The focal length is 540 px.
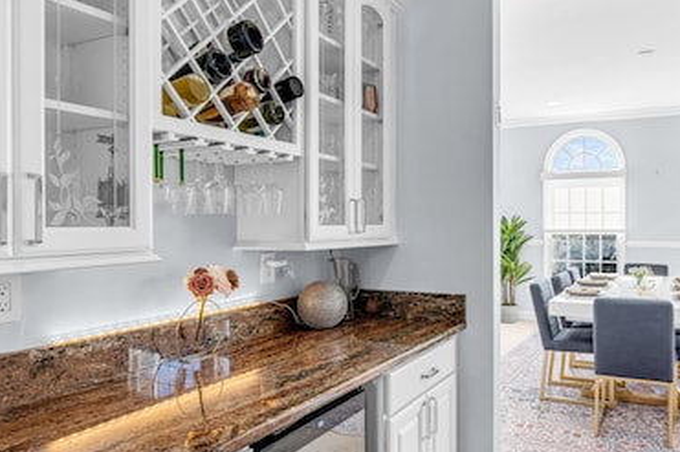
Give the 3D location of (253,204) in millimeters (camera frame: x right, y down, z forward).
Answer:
(-283, -76, 1948)

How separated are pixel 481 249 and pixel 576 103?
4553mm

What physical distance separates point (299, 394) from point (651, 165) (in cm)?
633

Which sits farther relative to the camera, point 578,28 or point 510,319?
point 510,319

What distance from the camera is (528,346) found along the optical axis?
212 inches

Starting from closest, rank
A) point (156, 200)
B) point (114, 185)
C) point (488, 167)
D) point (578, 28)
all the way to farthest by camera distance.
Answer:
1. point (114, 185)
2. point (156, 200)
3. point (488, 167)
4. point (578, 28)

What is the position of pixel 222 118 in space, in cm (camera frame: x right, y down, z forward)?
(-33, -31, 165)

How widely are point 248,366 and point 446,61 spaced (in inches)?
58.5

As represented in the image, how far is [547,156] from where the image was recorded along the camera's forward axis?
6851mm

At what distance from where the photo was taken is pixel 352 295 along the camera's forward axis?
253 cm

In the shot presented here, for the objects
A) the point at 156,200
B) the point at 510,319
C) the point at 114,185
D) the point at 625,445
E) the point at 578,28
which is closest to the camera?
the point at 114,185

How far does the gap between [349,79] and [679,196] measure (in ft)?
18.6

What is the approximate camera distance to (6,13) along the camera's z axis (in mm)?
1139

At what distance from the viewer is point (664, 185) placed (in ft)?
20.2

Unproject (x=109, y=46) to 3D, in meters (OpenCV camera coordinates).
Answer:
(-0.52, -0.42, 1.37)

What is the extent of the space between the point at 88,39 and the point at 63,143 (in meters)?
0.26

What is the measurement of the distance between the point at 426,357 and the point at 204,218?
93 cm

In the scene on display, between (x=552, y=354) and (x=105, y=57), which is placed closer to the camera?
(x=105, y=57)

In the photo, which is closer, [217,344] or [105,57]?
[105,57]

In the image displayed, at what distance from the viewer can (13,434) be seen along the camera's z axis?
1248mm

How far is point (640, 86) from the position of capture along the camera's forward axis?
5146 mm

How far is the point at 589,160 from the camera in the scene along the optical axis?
6659 millimetres

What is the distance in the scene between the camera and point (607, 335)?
9.94 ft
